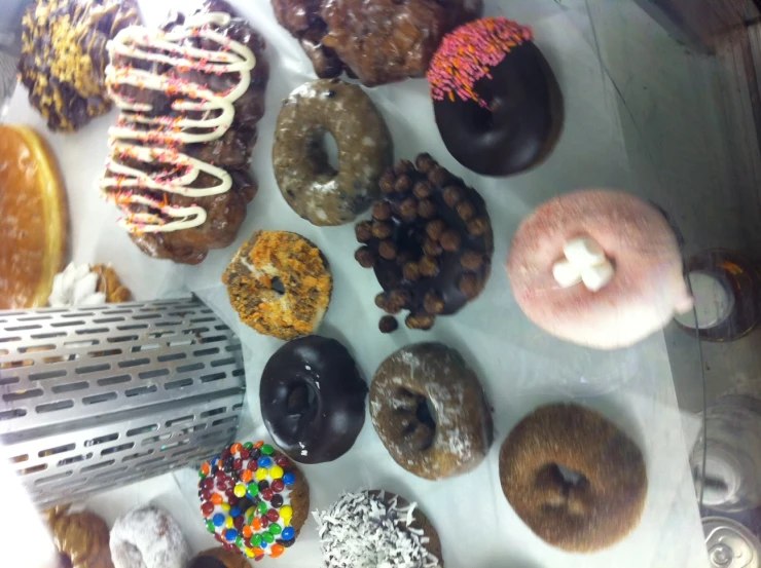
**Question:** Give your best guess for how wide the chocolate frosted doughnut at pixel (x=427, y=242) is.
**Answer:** 7.6 centimetres

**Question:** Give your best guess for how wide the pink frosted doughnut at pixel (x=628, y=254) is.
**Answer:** 8.6 centimetres

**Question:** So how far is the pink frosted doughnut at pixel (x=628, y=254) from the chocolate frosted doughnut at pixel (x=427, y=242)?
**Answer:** 11.4 centimetres

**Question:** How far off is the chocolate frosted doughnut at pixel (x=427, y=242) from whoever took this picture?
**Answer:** 41.7 centimetres

